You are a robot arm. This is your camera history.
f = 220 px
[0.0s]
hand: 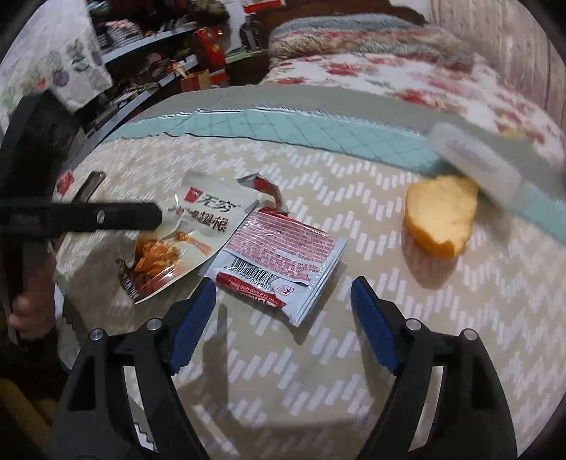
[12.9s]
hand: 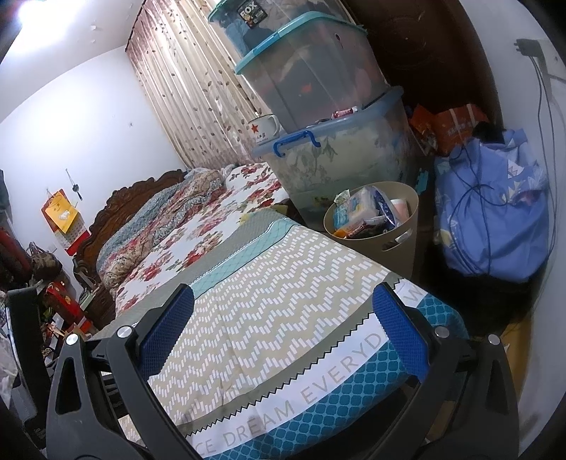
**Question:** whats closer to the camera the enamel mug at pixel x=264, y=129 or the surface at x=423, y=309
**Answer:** surface at x=423, y=309

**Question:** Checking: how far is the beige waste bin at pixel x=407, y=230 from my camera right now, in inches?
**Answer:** 14.4

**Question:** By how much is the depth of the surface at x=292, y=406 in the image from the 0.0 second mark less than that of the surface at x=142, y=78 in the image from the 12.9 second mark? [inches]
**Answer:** 69.3

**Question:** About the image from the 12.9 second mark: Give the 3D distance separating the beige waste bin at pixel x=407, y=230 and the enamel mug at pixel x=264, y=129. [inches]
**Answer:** 21.4

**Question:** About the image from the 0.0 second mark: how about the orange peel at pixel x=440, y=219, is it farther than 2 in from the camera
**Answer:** Yes.

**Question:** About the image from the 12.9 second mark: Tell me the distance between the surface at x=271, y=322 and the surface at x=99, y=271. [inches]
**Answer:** 79.9

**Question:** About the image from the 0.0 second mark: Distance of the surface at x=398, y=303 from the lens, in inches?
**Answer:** 4.6

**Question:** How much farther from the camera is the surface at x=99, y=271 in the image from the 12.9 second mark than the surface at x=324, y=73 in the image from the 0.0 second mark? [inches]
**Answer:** 30.3

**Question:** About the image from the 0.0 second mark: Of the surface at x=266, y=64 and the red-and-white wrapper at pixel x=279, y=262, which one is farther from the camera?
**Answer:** surface at x=266, y=64

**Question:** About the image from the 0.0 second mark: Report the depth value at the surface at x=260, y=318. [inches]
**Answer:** 5.1

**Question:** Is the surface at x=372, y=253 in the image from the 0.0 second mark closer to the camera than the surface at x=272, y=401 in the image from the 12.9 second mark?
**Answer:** Yes.

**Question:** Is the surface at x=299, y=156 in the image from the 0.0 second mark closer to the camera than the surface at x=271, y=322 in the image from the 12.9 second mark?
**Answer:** Yes.

